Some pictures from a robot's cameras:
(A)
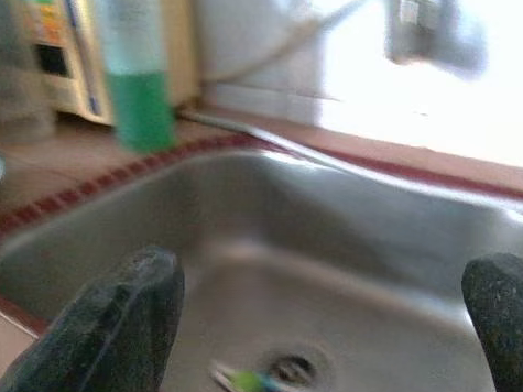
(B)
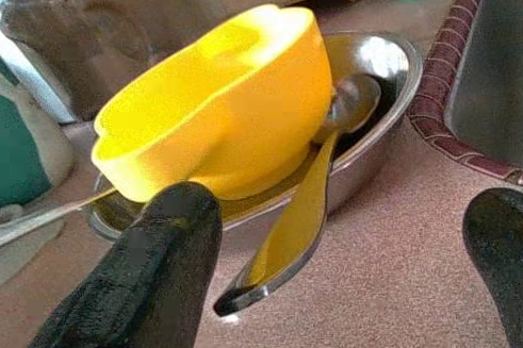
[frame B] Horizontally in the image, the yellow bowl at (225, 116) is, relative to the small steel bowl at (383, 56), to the left.
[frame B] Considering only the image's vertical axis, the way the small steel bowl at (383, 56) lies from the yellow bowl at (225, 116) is up.
